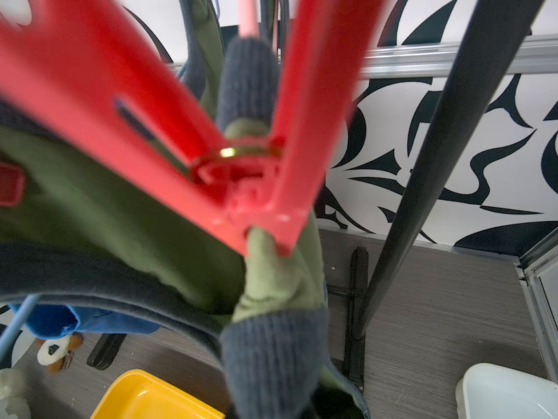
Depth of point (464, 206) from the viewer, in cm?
49.4 centimeters
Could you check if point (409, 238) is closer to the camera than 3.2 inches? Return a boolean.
false
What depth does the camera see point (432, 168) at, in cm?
14.6 centimeters
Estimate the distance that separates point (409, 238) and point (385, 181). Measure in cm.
35.0 centimeters
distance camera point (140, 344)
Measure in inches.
21.9 inches
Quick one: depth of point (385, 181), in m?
0.517 meters
